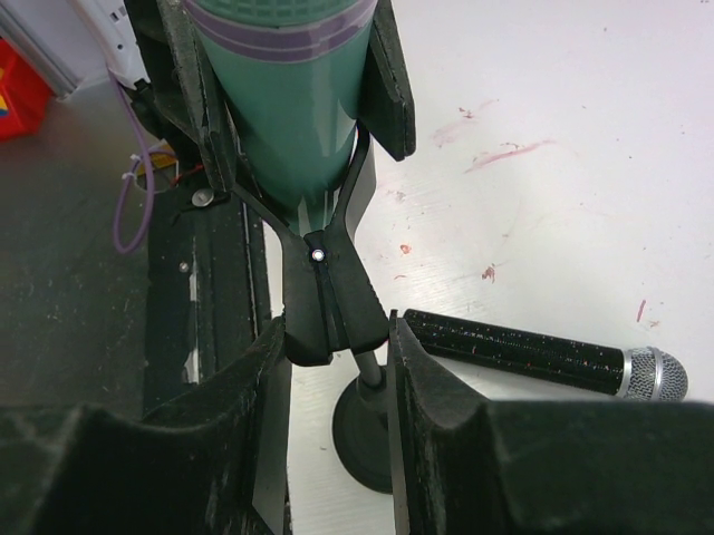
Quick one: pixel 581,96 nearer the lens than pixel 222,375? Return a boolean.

False

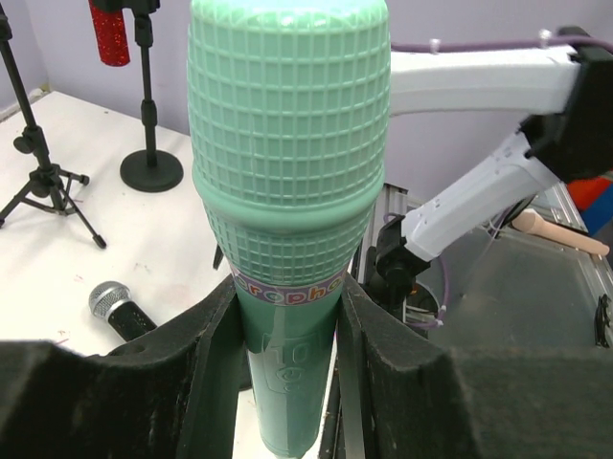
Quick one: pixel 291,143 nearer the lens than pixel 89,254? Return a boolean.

True

